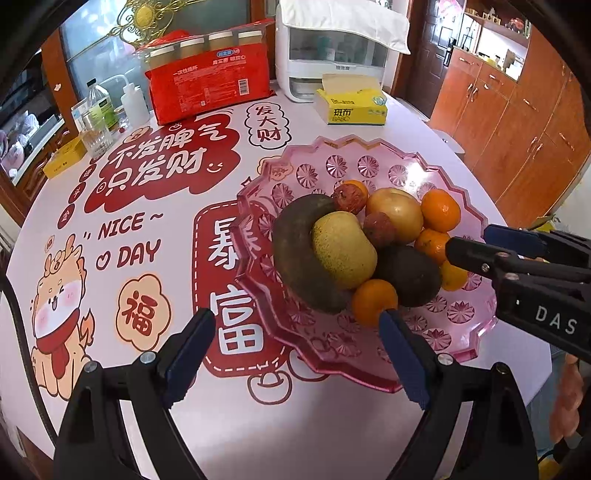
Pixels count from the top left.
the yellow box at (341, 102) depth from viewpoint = 36.3 cm
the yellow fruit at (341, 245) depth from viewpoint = 17.5 cm
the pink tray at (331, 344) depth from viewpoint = 14.7 cm
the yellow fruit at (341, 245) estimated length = 6.5 cm
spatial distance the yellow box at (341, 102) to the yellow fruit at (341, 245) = 34.2 cm
